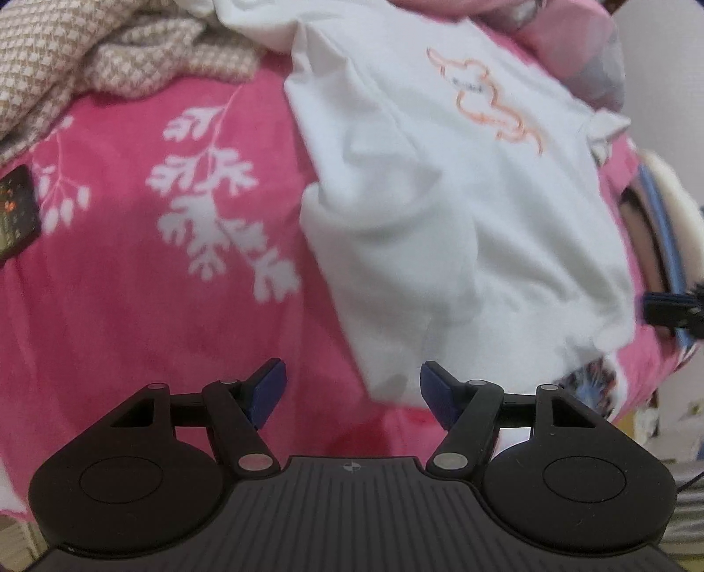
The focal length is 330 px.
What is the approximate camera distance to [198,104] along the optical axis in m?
0.211

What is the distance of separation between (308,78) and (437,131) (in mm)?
131

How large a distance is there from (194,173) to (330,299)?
0.405 ft

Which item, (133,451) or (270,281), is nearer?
(133,451)

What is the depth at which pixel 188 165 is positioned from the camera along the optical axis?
0.617 ft

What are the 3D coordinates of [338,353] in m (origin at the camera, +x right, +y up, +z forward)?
(-0.011, -0.036, 0.187)

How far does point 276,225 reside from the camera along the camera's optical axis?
195 millimetres

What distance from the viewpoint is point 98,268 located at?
147 mm

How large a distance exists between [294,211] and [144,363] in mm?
130

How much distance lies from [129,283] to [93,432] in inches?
4.74

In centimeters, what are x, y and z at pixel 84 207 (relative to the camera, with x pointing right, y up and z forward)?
(-17.8, 5.5, 15.2)

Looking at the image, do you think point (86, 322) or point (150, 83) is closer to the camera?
point (86, 322)

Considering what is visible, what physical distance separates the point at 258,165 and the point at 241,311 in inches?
4.15

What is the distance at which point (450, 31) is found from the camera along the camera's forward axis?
0.391 metres

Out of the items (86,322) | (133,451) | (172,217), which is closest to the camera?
(133,451)

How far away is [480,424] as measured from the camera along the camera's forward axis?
7.4cm

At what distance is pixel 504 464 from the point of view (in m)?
0.057

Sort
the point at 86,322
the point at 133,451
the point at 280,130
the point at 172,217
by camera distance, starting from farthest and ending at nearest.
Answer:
the point at 280,130, the point at 172,217, the point at 86,322, the point at 133,451

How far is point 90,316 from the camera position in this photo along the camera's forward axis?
13.9 cm

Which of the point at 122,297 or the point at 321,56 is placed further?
the point at 321,56

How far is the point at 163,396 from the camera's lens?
0.264 ft

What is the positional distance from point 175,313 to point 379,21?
433 millimetres

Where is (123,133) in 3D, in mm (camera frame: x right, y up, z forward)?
(-175, 117, 177)
